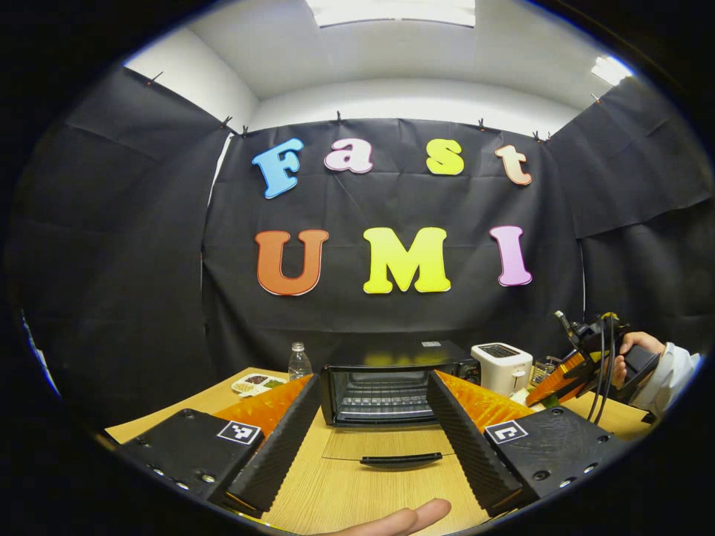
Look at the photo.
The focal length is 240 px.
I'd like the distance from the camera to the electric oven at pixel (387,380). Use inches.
It's roughly 24.1 in from the lens.

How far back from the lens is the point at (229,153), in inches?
Maybe 38.1 in.

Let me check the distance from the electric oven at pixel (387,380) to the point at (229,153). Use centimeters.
132.7 cm or so.

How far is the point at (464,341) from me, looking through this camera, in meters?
The camera is 0.788 m from the point at (464,341).

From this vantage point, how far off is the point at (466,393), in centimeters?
10.1 cm or so.

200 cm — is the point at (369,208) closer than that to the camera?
yes

